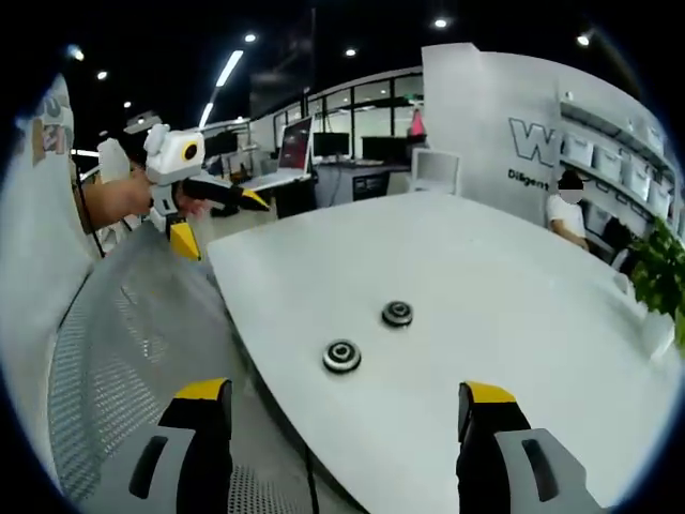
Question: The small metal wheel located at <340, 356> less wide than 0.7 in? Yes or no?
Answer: no

